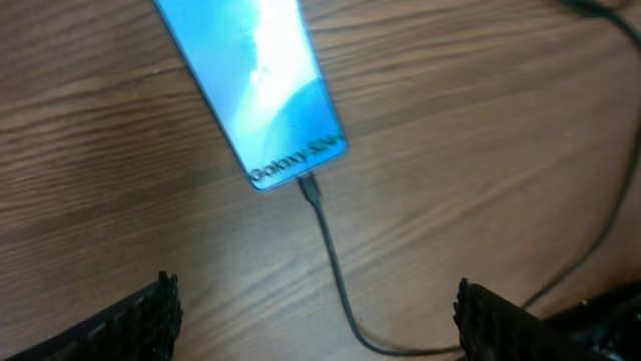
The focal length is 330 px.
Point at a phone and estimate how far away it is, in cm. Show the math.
Position in the image: (241, 38)
Endpoints: (207, 99), (311, 45)
Apparent size = √((311 − 207)² + (99 − 45)²) = 117 px
Real size ≈ 7.3 cm
Distance = focal length × real size / apparent size = 330 × 7.3 / 117 = 20.6 cm
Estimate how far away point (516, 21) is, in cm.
24.4
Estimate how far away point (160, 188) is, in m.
0.219
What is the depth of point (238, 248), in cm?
24.9
